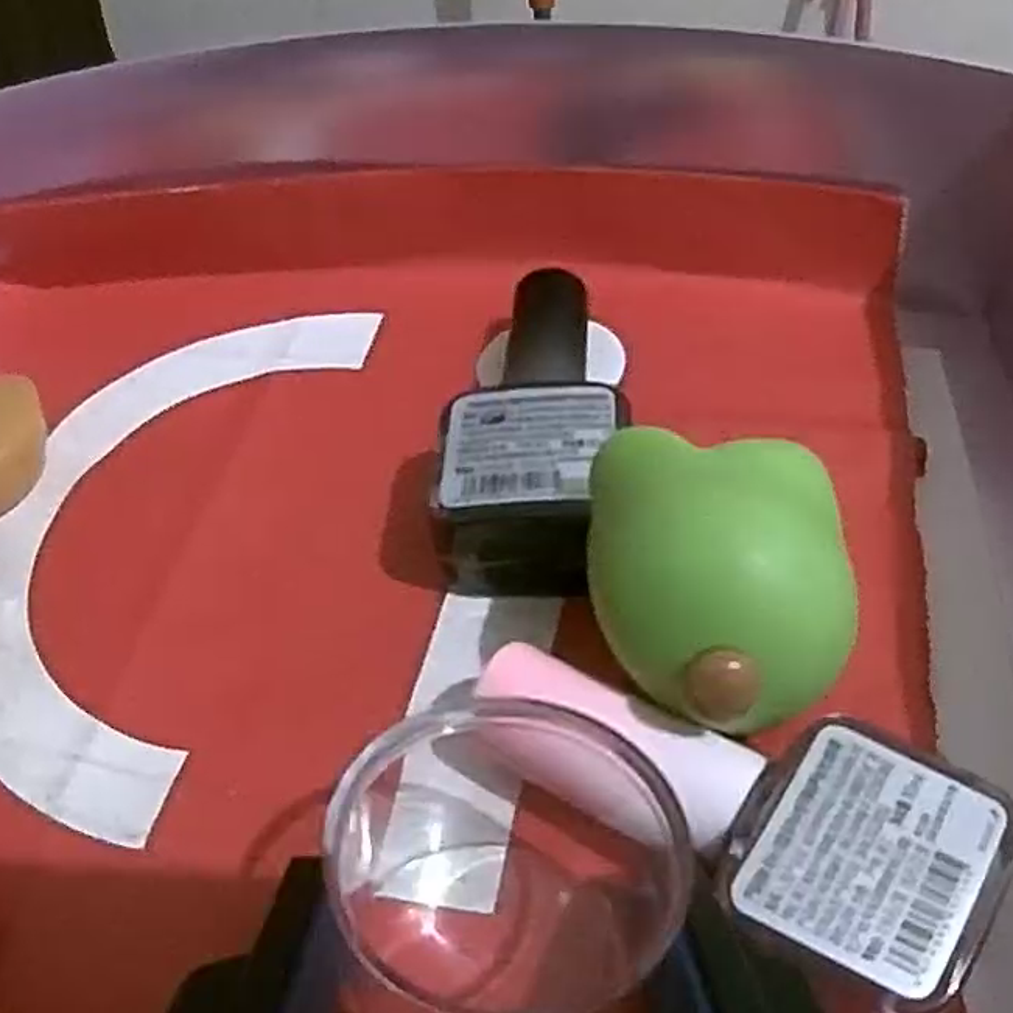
The camera's distance to the green toy located at 724,595 comes out to 0.118 metres.
The real-world width of the green toy located at 724,595 is close to 0.036 metres.
